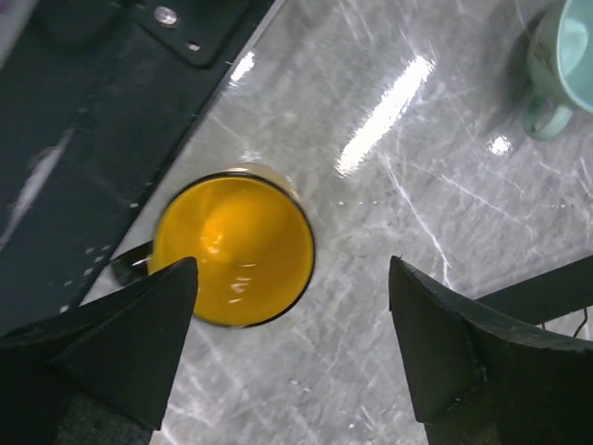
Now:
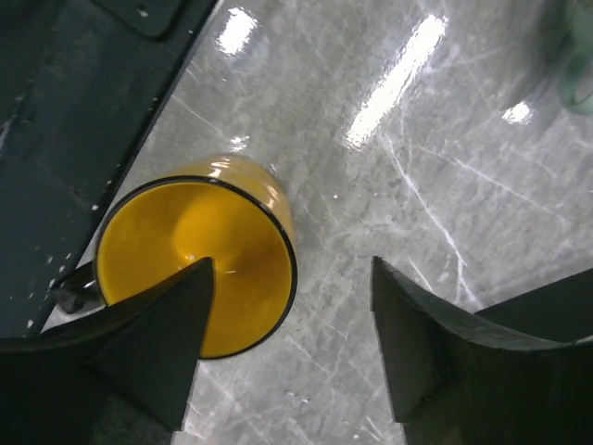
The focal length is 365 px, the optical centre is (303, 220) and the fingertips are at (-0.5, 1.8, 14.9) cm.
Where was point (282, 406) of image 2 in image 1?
[285, 394]
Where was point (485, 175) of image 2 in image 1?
[466, 189]
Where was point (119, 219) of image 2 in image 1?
[173, 210]
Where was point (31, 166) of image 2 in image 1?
[84, 167]
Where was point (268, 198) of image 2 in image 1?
[293, 194]
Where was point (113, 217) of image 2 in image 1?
[167, 209]
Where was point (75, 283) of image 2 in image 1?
[129, 260]
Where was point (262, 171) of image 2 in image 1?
[282, 178]
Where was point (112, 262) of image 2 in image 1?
[167, 244]
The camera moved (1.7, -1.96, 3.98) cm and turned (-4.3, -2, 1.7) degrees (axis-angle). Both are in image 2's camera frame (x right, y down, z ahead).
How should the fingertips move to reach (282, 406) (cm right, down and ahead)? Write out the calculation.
Same point in image 1: (285, 394)
Lens distortion: small
Corrected for the turn = (285, 394) rotated by (4.3, 2, -1.7) degrees = (303, 362)
Shift in y = 362 − 406 = -44 px
Pixels from centre = 362 − 220 = 142 px
Depth = (focal length × move down − pixels from centre × move ahead) ÷ shift = (365 × (-1.96) − 142 × 3.98) ÷ (-44) = (-715.4 − 565.16) ÷ (-44) = -1280.56 ÷ (-44) = 29.1 cm
Right of the camera ≈ -1.7 cm
Down from the camera ≈ 15.0 cm
From the fingertips = (right, down, depth) − fingertips = (-1.7, 15.0, 29.1) − (-0.5, 1.8, 14.9) = (-1.2, 13.2, 14.2) cm
Between the fingers? no
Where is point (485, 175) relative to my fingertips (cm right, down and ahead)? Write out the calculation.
Same point in image 1: (466, 189)
Lens distortion: small
Corrected for the turn = (466, 189) rotated by (4.3, 2, -1.7) degrees = (482, 155)
Shift in y = 155 − 175 = -20 px
Pixels from centre = 155 − 220 = -65 px
Depth = (focal length × move down − pixels from centre × move ahead) ÷ shift = (365 × (-1.96) − (-65) × 3.98) ÷ (-20) = (-715.4 − (-258.7)) ÷ (-20) = -456.7 ÷ (-20) = 22.8 cm
Right of the camera = (x − centre x) × depth ÷ focal length = (485 − 303) × 22.8 ÷ 365 = 11.4 cm
Down from the camera = (y − centre y) × depth ÷ focal length = (175 − 220) × 22.8 ÷ 365 = -2.8 cm
From the fingertips = (right, down, depth) − fingertips = (11.4, -2.8, 22.8) − (-0.5, 1.8, 14.9) = (11.9, -4.6, 7.9) cm
Between the fingers? no
